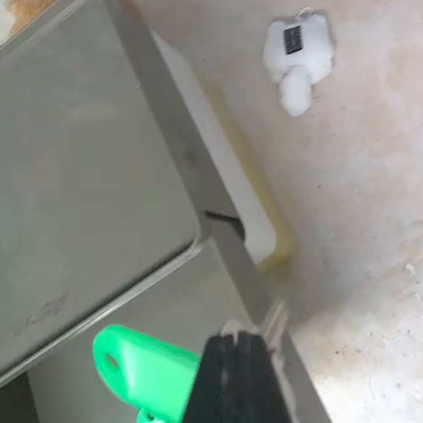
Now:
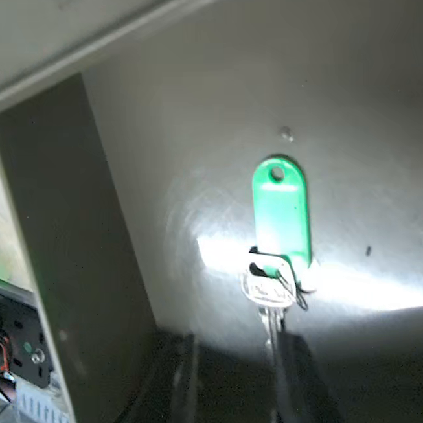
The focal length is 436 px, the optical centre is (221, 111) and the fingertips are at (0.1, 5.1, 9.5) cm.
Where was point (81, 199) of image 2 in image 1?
out of view
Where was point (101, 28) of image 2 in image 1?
[37, 347]
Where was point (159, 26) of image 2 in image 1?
[67, 341]
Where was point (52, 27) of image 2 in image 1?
[9, 348]
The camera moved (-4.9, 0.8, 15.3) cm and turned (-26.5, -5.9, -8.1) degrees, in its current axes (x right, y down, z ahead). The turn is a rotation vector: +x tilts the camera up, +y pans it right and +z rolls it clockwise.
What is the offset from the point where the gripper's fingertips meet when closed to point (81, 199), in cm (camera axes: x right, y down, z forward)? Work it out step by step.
Match in image 1: out of view, so can't triangulate
Estimated depth ≈ 18.9 cm
Right of the camera ≈ -6.1 cm
Down from the camera ≈ 3.6 cm
From the fingertips = (right, down, depth) − fingertips = (-6.1, 3.6, 18.9) − (0.1, 5.1, 9.5) = (-6.2, -1.5, 9.4) cm
Would the fingertips close on that exact spot? no
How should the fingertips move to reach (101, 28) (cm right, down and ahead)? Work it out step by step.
Match in image 1: (37, 347)
Lens distortion: small, but non-square pixels can throw off triangulation
Estimated depth ≈ 12.9 cm
Right of the camera ≈ -3.6 cm
Down from the camera ≈ -2.3 cm
From the fingertips = (right, down, depth) − fingertips = (-3.6, -2.3, 12.9) − (0.1, 5.1, 9.5) = (-3.7, -7.4, 3.4) cm
Would the fingertips close on that exact spot? no
